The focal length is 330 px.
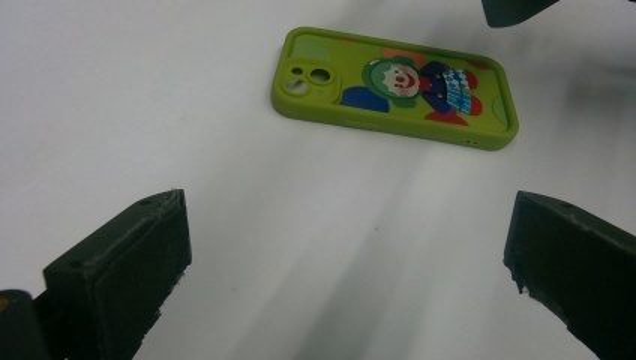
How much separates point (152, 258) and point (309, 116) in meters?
0.136

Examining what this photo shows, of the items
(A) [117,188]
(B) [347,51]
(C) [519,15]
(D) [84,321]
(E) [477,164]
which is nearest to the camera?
(D) [84,321]

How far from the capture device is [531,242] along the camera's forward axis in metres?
0.079

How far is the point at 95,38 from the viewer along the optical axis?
0.708ft

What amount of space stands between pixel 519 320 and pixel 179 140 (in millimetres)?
192

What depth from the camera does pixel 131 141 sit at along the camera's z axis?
0.577 feet

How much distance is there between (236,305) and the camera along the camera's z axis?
13.9cm

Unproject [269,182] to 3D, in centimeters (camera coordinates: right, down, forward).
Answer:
(-2.6, 0.1, 17.1)

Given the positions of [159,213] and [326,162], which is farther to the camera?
[326,162]

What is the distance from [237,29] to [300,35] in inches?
1.95

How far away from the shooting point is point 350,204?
169 millimetres

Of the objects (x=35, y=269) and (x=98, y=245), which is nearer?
(x=98, y=245)

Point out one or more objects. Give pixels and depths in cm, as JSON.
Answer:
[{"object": "green case", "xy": [393, 86], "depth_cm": 20.4}]

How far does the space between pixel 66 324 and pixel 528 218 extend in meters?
0.099

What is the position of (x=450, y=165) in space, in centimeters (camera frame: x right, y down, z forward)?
(7.7, -0.8, 19.0)

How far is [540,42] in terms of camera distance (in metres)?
0.265

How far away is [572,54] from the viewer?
0.856ft

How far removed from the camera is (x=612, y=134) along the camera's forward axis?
8.59 inches
